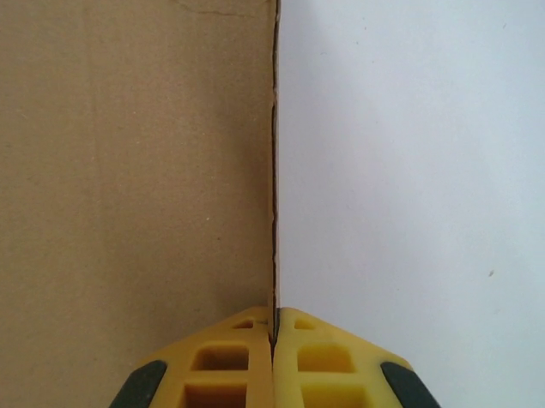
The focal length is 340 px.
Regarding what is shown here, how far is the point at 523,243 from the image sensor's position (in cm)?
26.6

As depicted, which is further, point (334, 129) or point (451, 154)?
point (451, 154)

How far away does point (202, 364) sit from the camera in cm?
6.9

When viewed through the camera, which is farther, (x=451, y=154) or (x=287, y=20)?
(x=451, y=154)

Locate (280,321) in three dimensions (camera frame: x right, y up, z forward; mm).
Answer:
(2, -29, 82)

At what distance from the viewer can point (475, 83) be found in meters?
0.252

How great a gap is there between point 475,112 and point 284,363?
260mm

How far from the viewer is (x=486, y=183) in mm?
250

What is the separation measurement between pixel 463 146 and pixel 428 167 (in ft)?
0.142

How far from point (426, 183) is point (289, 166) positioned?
0.104 m

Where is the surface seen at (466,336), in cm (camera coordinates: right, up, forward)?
(13.4, -9.2, 22.9)

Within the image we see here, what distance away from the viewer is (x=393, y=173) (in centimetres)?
20.9

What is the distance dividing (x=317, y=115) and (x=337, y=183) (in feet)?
0.130

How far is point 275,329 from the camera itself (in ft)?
0.256

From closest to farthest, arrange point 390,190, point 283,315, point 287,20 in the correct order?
point 283,315 < point 287,20 < point 390,190

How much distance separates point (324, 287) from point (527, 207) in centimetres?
20.8

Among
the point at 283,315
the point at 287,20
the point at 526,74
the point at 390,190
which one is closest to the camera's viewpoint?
the point at 283,315

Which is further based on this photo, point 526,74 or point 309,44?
point 526,74

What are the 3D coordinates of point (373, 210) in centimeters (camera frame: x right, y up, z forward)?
(6.0, -0.4, 20.0)

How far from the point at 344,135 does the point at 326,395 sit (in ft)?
0.513

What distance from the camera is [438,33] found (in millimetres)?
238

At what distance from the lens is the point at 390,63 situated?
21.5cm

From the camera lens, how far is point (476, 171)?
24.6 cm
